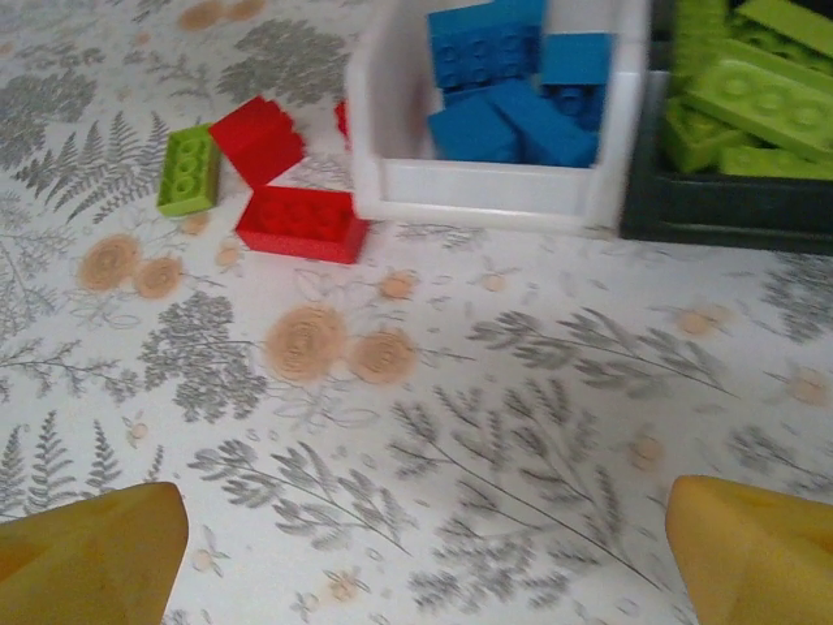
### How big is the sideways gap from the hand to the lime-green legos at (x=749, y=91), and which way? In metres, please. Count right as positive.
+0.149

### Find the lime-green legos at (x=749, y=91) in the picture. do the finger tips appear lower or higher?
lower

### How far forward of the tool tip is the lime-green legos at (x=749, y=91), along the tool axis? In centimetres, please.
17.8

